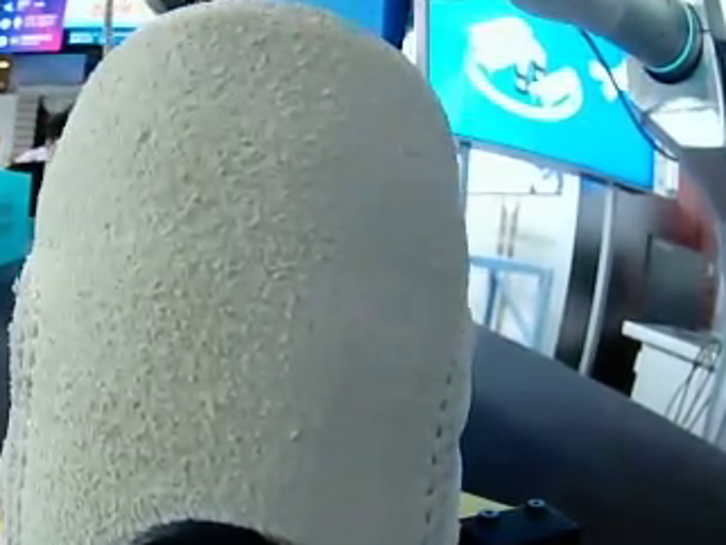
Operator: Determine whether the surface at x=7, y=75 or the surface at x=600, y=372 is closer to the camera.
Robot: The surface at x=600, y=372.
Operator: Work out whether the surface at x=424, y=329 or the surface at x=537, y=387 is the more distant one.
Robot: The surface at x=537, y=387.
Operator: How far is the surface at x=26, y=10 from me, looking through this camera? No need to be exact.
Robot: 5.0 m.
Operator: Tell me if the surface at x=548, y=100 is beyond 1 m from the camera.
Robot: Yes.
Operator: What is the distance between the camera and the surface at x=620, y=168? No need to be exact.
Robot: 1.7 m.
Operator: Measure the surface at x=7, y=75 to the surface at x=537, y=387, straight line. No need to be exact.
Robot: 7.3 m.
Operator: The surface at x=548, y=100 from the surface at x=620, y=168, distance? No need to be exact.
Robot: 0.4 m.
